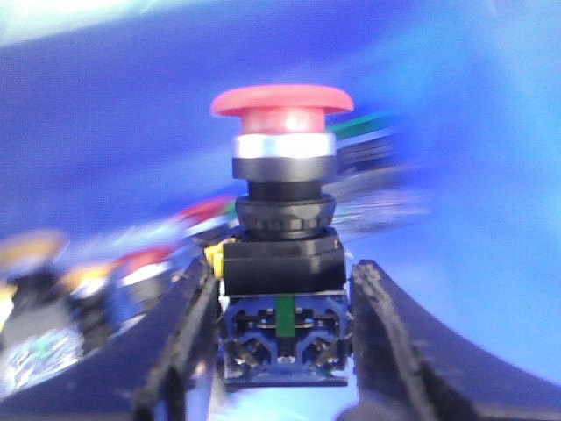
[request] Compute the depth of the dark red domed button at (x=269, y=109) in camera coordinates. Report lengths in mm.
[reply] About 108 mm from the camera.
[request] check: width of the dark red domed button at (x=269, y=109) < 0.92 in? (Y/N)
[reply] Y
